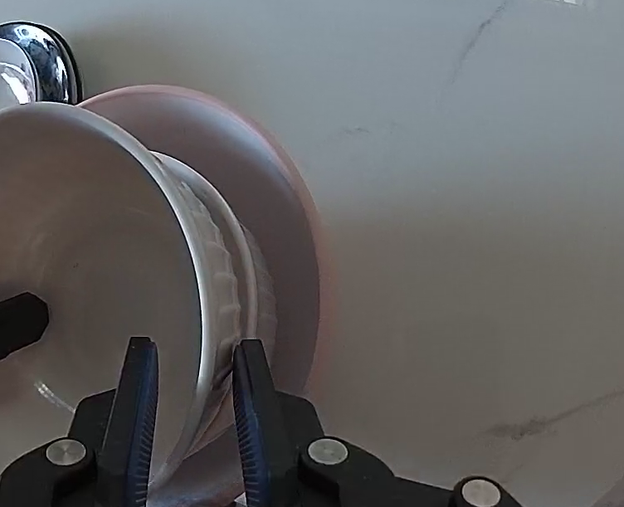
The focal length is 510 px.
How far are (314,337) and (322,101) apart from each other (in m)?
0.12

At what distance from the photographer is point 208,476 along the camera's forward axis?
0.498 feet

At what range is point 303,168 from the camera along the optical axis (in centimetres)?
23.0

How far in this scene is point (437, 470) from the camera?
0.19 metres

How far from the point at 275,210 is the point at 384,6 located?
13.9 cm

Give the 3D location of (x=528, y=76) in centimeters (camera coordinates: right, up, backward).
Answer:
(10.3, 7.7, -20.9)

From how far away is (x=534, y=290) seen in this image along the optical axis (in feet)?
0.64

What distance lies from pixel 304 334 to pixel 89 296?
81mm

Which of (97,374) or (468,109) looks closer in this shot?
(97,374)

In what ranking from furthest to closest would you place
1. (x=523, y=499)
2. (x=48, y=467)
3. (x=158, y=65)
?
(x=158, y=65), (x=523, y=499), (x=48, y=467)

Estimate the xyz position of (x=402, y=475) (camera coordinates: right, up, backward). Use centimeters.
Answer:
(4.1, -9.1, -19.6)

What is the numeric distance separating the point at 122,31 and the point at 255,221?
194mm

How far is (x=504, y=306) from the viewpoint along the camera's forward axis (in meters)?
0.20

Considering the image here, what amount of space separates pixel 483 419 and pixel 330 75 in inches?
6.61

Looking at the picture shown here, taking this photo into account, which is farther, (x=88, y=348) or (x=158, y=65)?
(x=158, y=65)

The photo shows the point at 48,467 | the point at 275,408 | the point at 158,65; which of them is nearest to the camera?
the point at 48,467

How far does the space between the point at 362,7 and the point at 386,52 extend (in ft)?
0.10

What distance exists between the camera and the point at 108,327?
171mm

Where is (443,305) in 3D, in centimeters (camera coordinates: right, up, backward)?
(5.5, -2.1, -20.4)

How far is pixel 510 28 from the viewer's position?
214 mm

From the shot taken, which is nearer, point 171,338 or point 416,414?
point 171,338

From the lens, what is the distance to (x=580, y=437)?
0.588ft

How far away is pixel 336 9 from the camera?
0.24 meters
